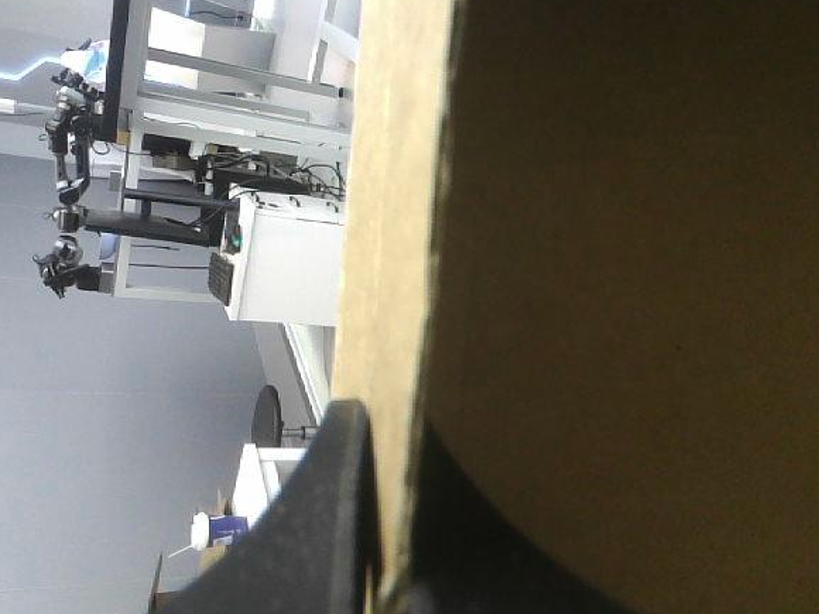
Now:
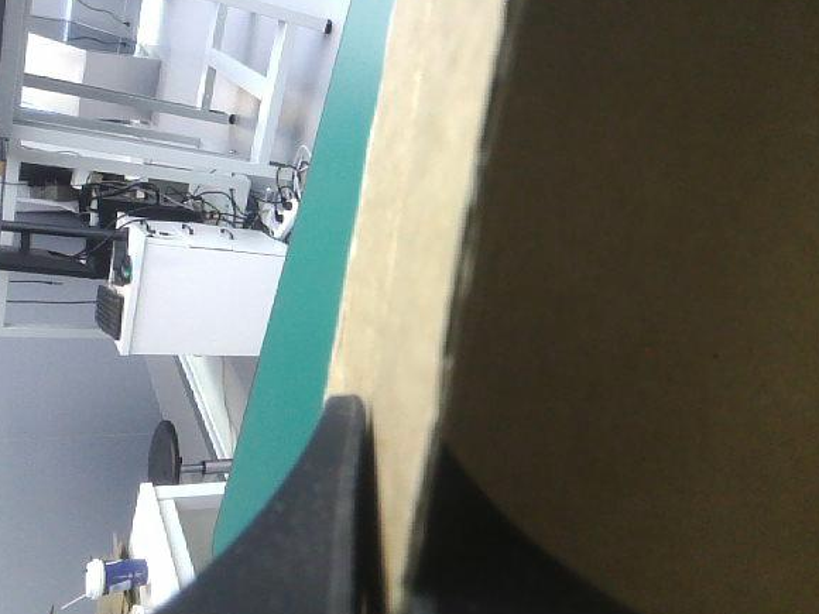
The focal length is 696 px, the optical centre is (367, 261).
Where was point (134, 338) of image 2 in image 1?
[243, 304]
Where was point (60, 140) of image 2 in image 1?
[179, 112]
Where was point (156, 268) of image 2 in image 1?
[264, 238]
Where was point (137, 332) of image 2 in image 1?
[245, 299]
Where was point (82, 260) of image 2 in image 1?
[197, 228]
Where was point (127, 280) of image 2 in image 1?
[238, 248]
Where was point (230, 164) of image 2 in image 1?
[337, 138]
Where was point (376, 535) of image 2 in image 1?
on the gripper
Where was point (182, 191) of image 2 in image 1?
[291, 163]
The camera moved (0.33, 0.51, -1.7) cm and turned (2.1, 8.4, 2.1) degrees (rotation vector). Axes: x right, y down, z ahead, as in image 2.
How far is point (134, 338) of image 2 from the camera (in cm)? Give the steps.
Match in image 1: (243, 304)
Lens distortion: small
With the camera's turn undone = (243, 304) rotated by (-2.1, -8.4, -2.1) degrees = (136, 338)
Shift in x = 136 − 134 = 2 px, too small to triangulate
Depth ≈ 246.7 cm
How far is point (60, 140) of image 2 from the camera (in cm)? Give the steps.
Match in image 1: (179, 112)
Lens distortion: small
With the camera's turn undone = (179, 112) rotated by (-2.1, -8.4, -2.1) degrees = (61, 141)
Shift in x = 61 − 60 = 1 px, too small to triangulate
Depth ≈ 271.8 cm
